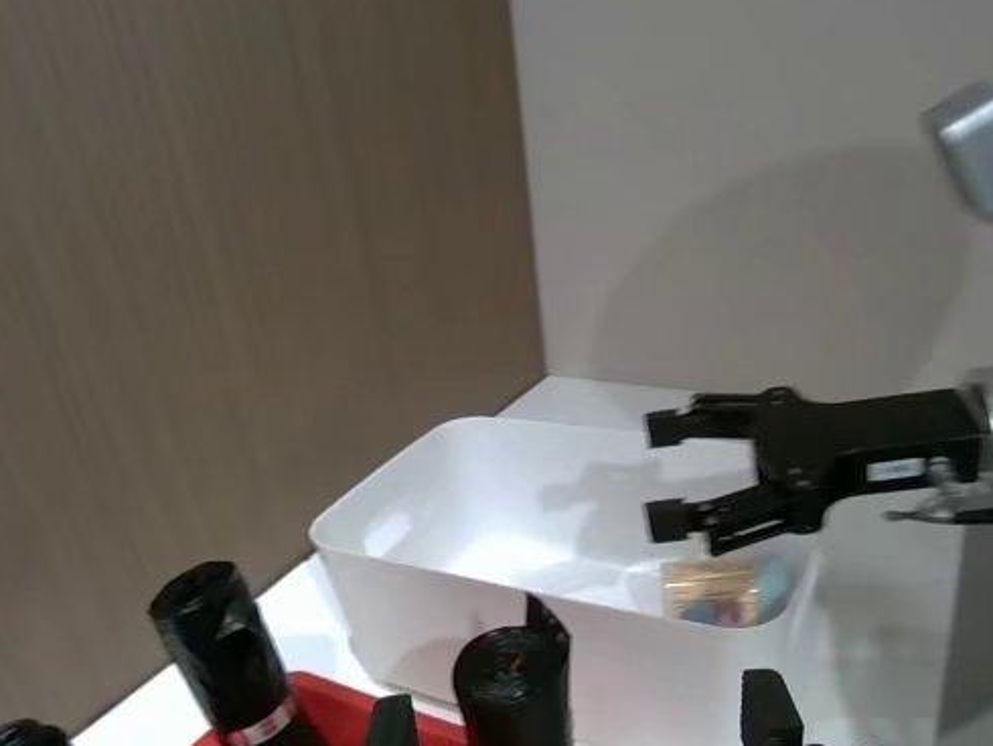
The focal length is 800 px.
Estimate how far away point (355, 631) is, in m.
0.512
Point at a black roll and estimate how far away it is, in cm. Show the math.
Location: (513, 672)
Edge pixels: (468, 743), (573, 736)
Size in pixels = sqrt((573 - 468)^2 + (743 - 736)^2) = 105 px
Physical size: about 4.0 cm
Distance from the camera = focal length * physical size / size in pixels = 800 * 4.0 / 105 = 30.5 cm
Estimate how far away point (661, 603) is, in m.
0.588
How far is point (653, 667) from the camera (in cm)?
41.3
